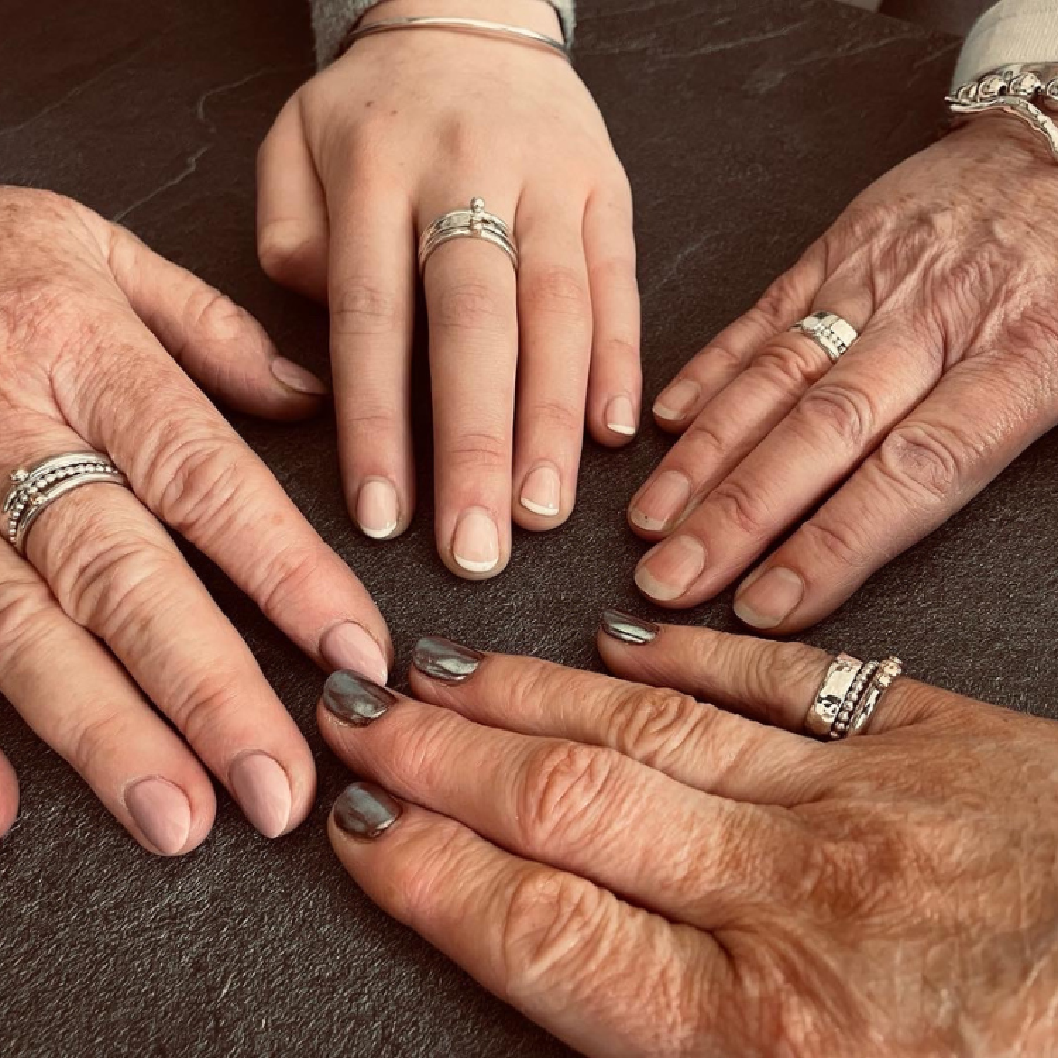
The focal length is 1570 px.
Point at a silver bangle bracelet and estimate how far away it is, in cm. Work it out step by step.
Position in the image: (457, 26)
Edges: (353, 28), (567, 48)
Span in the image = √((567 - 353)² + (48 - 28)²) = 215 px
Actual span ≈ 5.6 cm
Distance = focal length × actual span / span in the image = 1570 × 5.6 / 215 = 40.9 cm
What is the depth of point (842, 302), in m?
0.348
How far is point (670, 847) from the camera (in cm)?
25.6
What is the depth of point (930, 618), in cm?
30.5
